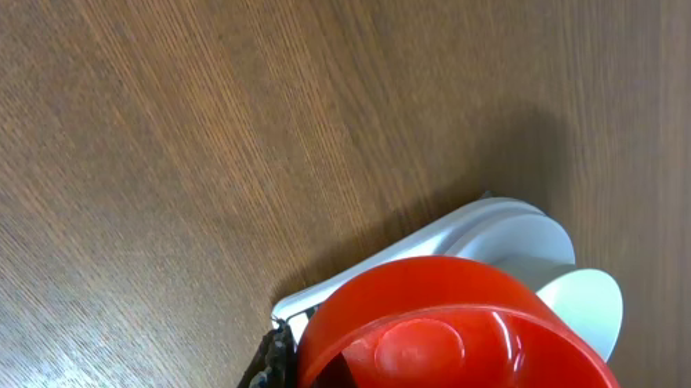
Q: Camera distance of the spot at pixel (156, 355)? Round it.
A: 26 cm
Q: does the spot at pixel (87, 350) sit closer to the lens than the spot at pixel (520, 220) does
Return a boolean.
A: True
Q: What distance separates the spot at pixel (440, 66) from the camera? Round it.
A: 29 cm
